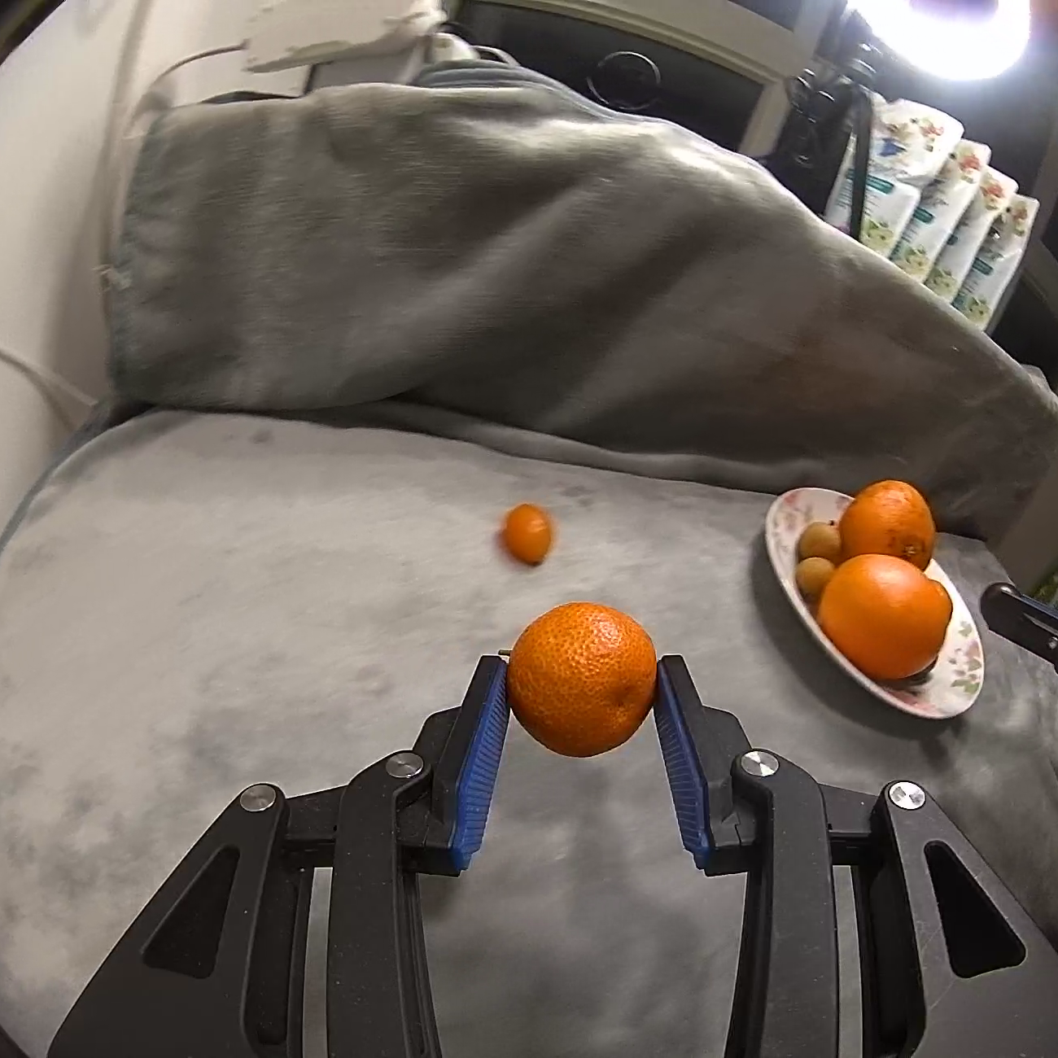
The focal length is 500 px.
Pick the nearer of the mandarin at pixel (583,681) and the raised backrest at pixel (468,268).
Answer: the mandarin
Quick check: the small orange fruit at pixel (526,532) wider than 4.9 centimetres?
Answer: no
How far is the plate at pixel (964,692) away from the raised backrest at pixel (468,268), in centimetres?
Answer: 35.7 centimetres
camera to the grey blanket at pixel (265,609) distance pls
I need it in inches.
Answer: 6.9 inches
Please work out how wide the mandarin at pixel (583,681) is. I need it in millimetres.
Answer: 33 millimetres
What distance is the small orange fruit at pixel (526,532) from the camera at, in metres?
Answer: 0.232 metres
